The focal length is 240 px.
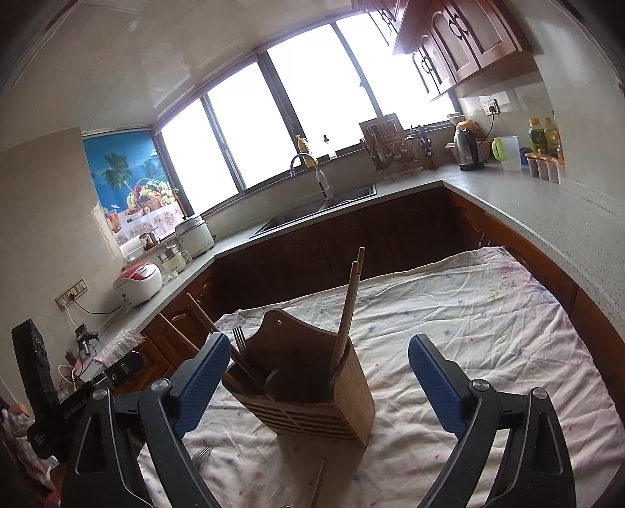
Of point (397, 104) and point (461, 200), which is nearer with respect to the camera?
point (461, 200)

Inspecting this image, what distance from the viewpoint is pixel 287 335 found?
254 millimetres

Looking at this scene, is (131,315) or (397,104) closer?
(131,315)

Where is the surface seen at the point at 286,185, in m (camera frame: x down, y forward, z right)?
(-0.628, 1.754, -0.233)

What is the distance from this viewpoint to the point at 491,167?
915 millimetres

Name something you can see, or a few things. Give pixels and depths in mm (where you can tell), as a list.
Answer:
- thin chopstick (318, 483)
- L-shaped kitchen counter (547, 203)
- loose metal fork (201, 455): 272 mm
- wooden utensil holder (313, 395): 215 mm
- cloth-covered table (469, 321): 336 mm

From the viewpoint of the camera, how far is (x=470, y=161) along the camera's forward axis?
3.190 feet

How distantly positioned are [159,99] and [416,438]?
263.8 centimetres

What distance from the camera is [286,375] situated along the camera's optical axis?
235 mm

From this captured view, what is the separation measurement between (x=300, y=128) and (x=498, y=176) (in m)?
1.484

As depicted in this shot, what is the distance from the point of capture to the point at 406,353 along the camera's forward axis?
1.134 feet

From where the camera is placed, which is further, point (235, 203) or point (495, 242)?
point (235, 203)

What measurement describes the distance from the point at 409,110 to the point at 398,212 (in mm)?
1022

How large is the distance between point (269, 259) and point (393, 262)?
0.717 m

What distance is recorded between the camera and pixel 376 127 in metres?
1.299

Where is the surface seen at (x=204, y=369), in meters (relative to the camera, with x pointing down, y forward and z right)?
(0.044, 0.090, -0.049)

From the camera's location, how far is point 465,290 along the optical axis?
0.400 meters

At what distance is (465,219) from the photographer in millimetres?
850
